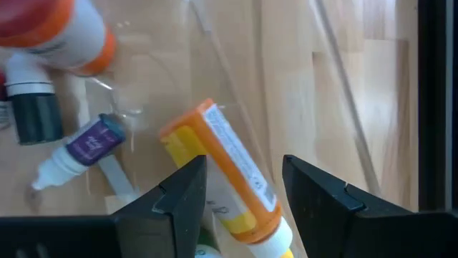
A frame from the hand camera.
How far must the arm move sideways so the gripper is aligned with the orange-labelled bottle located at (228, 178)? Left by 1cm
